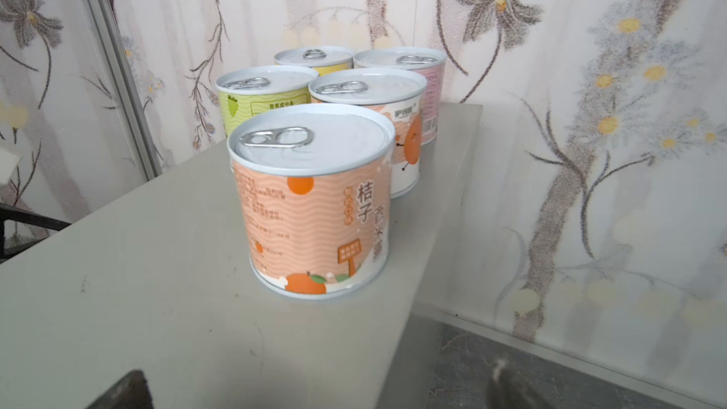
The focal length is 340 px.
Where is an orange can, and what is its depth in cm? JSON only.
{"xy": [311, 210], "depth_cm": 13.2}
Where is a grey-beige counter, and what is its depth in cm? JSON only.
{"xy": [85, 325], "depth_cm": 15.0}
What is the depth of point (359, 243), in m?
0.147
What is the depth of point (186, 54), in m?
0.639
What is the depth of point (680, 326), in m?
0.444
